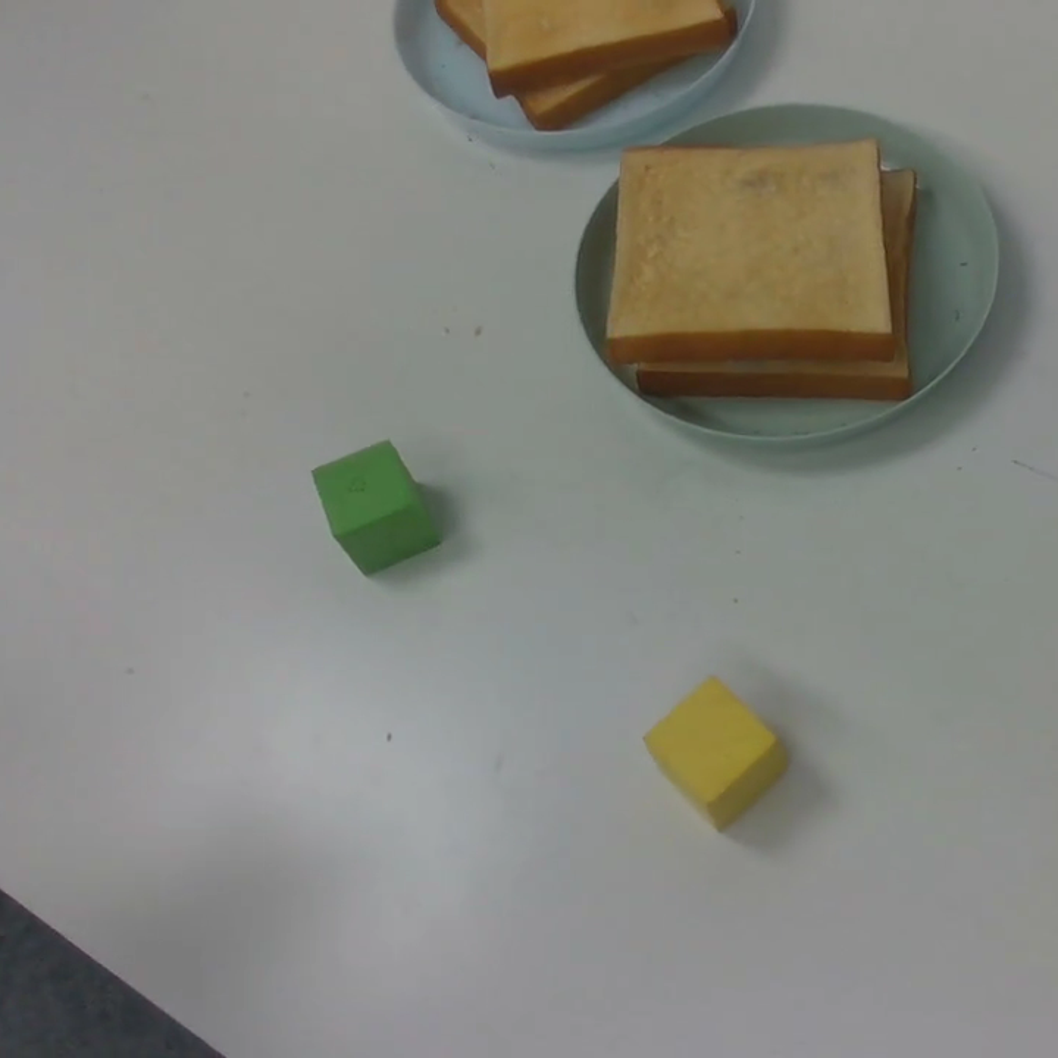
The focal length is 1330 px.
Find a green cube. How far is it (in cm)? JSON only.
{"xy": [375, 507], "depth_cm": 52.7}
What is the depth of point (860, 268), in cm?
54.2
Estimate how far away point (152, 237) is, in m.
0.66
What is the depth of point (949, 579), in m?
0.52
